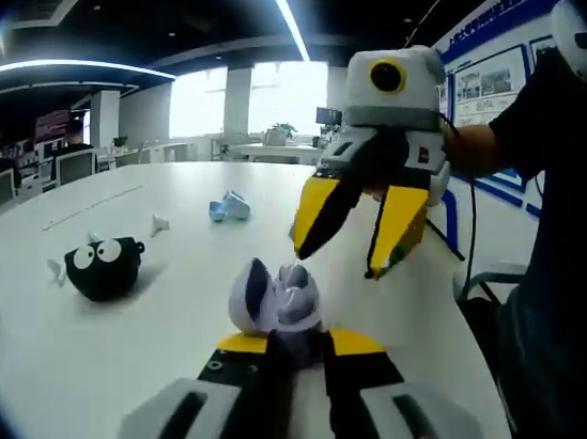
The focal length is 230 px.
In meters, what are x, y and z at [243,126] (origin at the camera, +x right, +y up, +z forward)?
(-1.079, 1.983, 4.450)

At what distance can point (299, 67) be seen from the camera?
3983 millimetres

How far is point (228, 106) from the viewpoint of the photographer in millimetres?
4361

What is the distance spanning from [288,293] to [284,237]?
0.145 metres

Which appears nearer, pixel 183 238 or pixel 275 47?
pixel 183 238

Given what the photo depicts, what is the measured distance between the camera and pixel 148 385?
0.241 feet

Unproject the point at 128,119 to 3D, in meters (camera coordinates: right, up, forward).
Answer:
(-4.679, 2.855, 4.656)

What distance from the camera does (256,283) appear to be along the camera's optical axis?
0.341ft

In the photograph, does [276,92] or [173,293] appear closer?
[173,293]

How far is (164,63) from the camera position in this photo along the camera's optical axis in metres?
3.437

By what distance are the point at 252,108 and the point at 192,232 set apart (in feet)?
15.730

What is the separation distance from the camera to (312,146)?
2.418 metres

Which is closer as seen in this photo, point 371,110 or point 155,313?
point 155,313

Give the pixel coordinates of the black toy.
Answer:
(104,266)

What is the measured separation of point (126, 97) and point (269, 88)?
174.48 inches

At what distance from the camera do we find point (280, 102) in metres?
4.249

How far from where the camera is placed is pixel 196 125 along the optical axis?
4.617m

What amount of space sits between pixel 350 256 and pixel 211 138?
489.4cm
